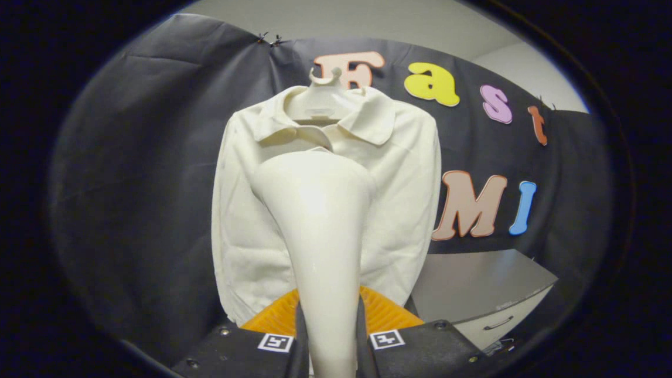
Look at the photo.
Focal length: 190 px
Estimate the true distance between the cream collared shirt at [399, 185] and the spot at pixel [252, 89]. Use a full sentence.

A straight line from the cream collared shirt at [399, 185] to the spot at pixel [252, 89] would be 69.7 cm long.

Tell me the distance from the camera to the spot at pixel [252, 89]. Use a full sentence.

In this image, the depth of the spot at pixel [252, 89] is roughly 59.2 cm.

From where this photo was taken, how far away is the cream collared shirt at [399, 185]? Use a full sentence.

In camera coordinates, the cream collared shirt at [399, 185] has a depth of 26.6 cm.

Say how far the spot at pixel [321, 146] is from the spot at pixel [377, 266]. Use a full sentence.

A string stretched from the spot at pixel [321, 146] to the spot at pixel [377, 266] would measure 22.4 cm.

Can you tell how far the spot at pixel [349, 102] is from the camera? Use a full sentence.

The camera sees the spot at pixel [349, 102] at a depth of 27.3 cm.

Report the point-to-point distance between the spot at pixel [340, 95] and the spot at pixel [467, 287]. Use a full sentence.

The straight-line distance between the spot at pixel [340, 95] and the spot at pixel [467, 287] is 52.9 cm.

